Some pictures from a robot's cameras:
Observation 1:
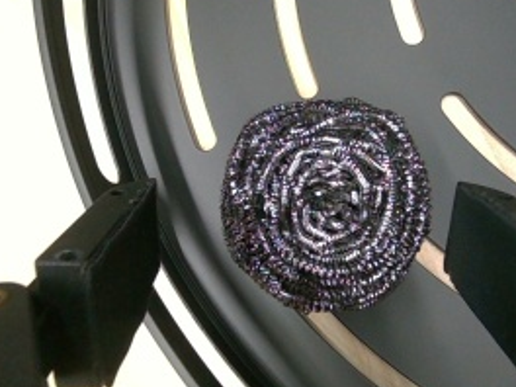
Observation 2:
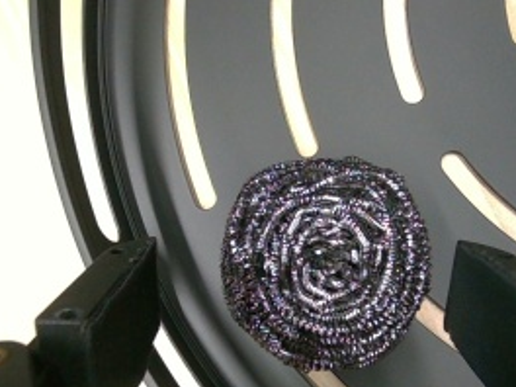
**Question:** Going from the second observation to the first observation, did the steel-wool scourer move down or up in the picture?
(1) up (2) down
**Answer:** 1

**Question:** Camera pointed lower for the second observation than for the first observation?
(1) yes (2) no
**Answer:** 2

